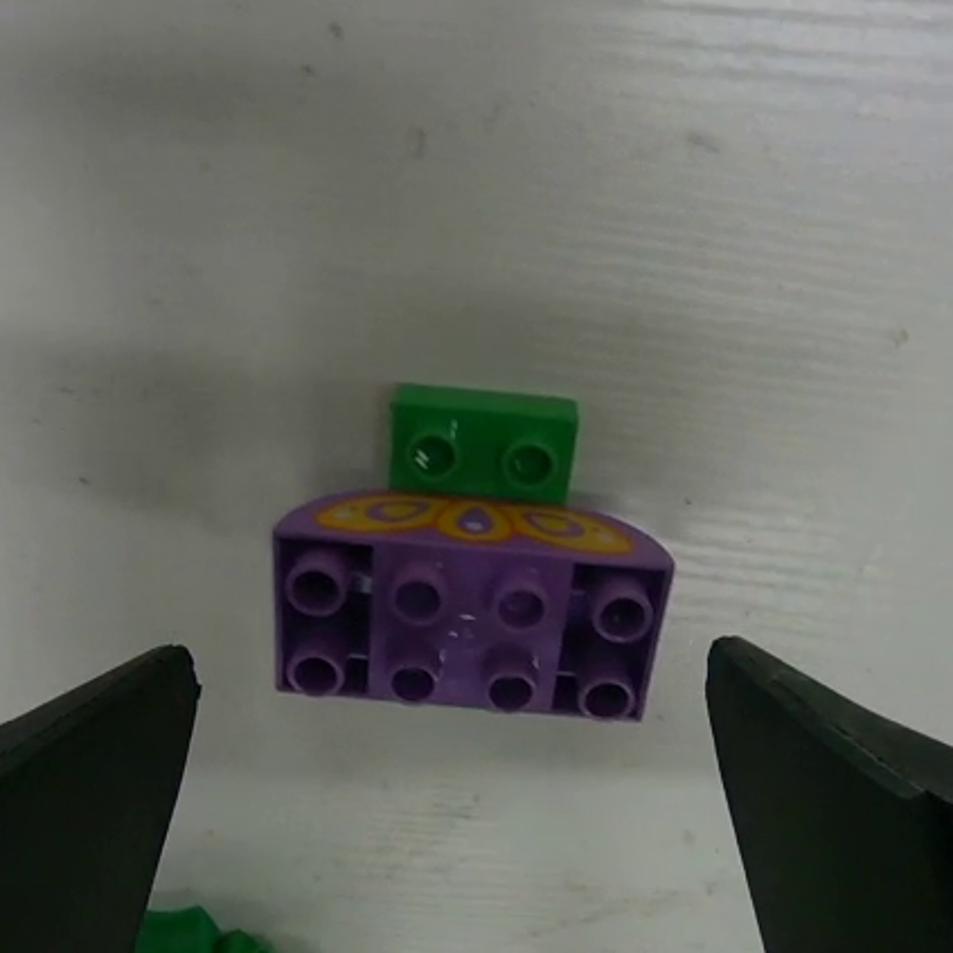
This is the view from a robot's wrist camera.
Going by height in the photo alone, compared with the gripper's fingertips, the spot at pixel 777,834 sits lower.
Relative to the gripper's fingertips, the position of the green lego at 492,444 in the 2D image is higher.
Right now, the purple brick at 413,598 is 1.4cm from the gripper tips.
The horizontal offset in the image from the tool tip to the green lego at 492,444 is 0.7cm right.
